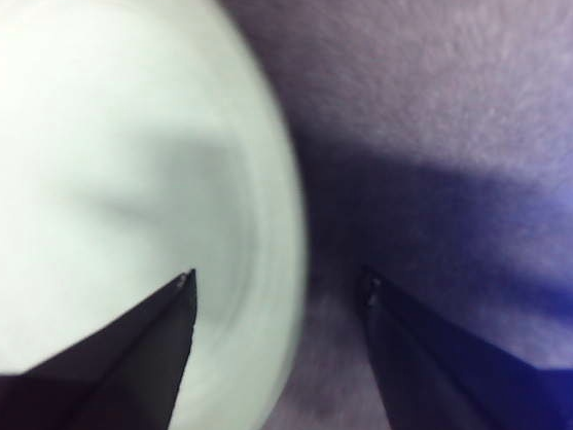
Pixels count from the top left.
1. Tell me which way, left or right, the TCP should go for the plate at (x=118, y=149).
left
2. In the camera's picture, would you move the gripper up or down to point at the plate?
up
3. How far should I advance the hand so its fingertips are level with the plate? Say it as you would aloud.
five centimetres
